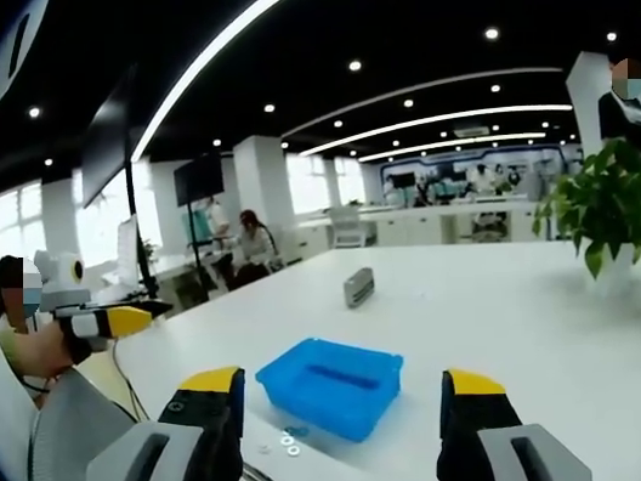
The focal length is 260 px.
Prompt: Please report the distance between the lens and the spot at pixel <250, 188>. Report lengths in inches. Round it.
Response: 170 in

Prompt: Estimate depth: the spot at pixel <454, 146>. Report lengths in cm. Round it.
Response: 476 cm

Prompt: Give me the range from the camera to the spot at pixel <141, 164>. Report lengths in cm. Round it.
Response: 354 cm

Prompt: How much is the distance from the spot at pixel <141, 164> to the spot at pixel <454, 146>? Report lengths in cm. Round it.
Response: 617 cm

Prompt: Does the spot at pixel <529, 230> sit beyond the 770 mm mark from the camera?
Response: yes

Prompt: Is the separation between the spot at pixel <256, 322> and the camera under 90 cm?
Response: yes

